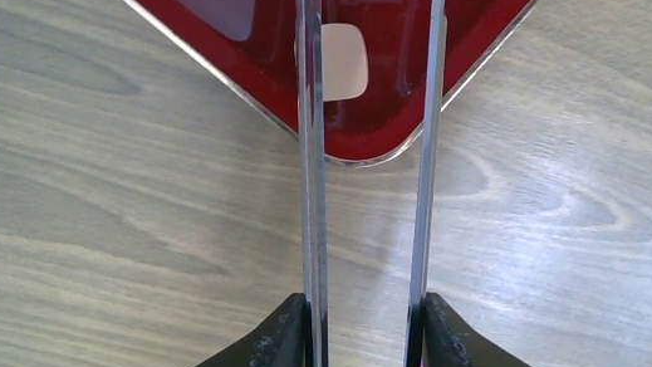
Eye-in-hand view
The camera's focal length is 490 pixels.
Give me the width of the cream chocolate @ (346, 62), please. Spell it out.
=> two centimetres
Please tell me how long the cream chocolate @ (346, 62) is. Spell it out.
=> three centimetres
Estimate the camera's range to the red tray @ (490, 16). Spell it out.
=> eighteen centimetres
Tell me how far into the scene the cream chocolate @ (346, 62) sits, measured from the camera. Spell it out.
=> nineteen centimetres
